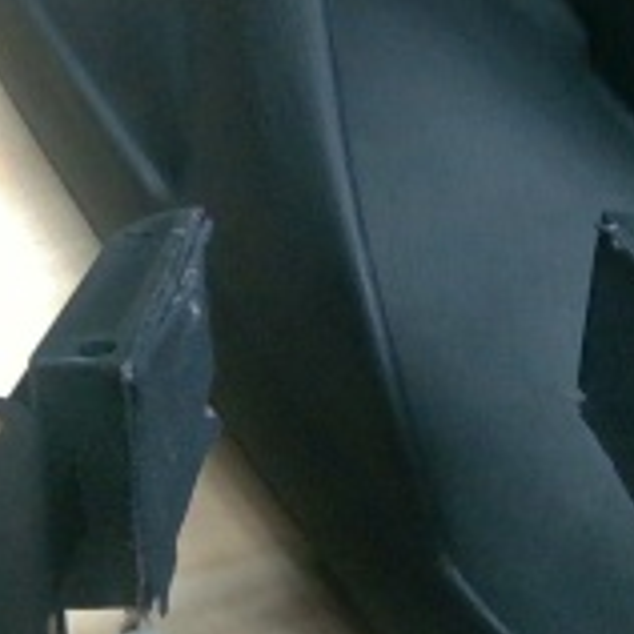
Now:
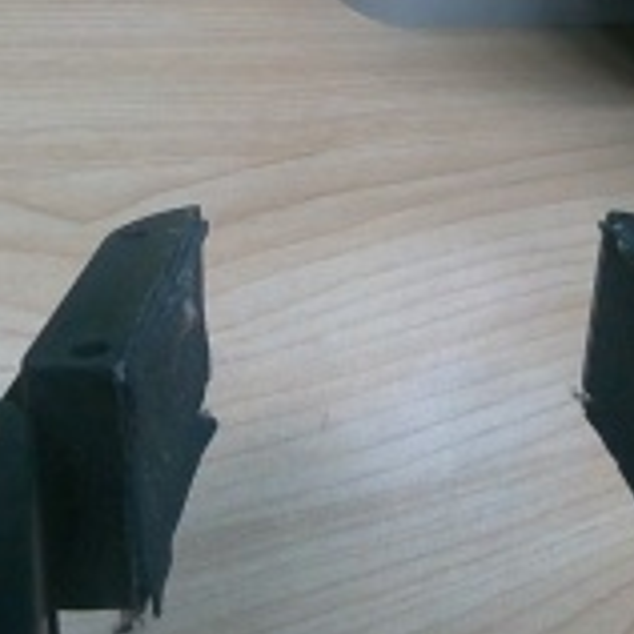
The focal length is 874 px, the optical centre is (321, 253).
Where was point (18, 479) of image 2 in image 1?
on the gripper
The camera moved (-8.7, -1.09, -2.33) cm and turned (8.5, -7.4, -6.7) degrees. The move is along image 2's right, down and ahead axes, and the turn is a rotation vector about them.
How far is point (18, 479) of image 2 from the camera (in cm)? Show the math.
In image 1: it moves with the camera, so can't triangulate
Depth ≈ 6.4 cm
